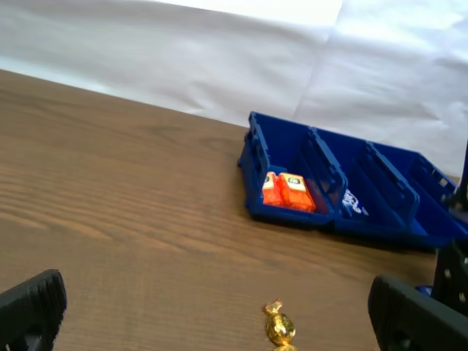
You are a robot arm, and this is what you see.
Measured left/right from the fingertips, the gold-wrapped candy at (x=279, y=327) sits 51 mm right.
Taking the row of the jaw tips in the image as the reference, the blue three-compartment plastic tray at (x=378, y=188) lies above it.
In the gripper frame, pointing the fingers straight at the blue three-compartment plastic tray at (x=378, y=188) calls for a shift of 215 mm right and 139 mm down.
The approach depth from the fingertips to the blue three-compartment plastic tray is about 331 mm.
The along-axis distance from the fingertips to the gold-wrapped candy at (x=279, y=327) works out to 117 mm.
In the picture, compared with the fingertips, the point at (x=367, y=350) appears lower.
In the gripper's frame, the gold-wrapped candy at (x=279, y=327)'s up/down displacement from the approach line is 162 mm down.
